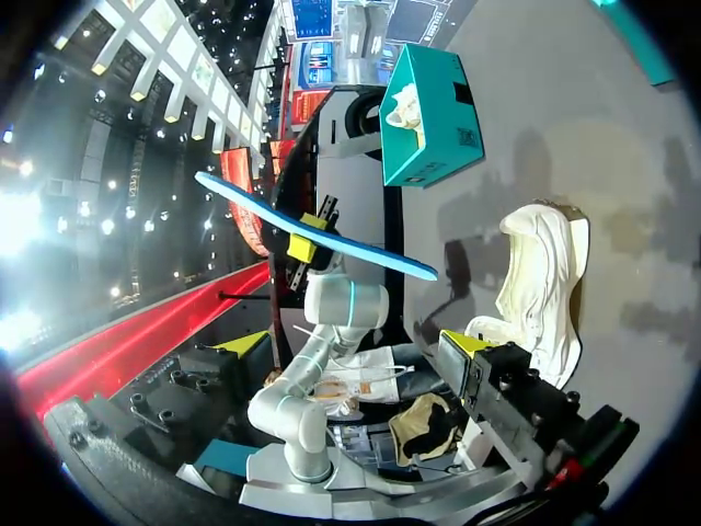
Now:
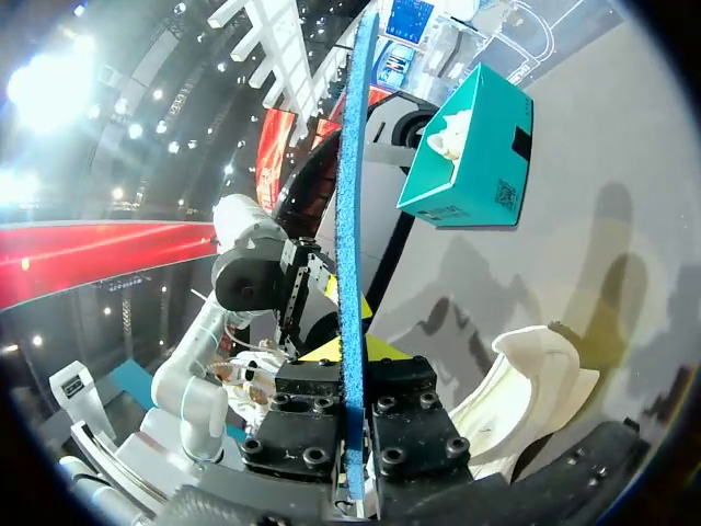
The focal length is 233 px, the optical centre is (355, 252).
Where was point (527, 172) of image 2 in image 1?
[475, 113]
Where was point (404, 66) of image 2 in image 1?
[327, 60]
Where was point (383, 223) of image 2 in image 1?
[372, 208]
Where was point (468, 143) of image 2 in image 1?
[422, 109]
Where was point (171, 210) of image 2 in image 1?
[171, 286]
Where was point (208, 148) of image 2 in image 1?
[180, 213]
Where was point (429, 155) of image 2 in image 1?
[393, 131]
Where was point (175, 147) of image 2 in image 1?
[150, 225]
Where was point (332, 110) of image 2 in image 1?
[278, 129]
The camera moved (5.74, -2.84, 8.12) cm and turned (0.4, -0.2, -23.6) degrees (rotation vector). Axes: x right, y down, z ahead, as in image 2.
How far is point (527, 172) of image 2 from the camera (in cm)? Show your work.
Same point in image 1: (475, 113)
Lens distortion: too large to triangulate
Depth by eye ≈ 31.3 cm
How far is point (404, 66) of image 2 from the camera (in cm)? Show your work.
Same point in image 1: (327, 60)
Lens distortion: too large to triangulate
Depth by eye ≈ 493.7 cm
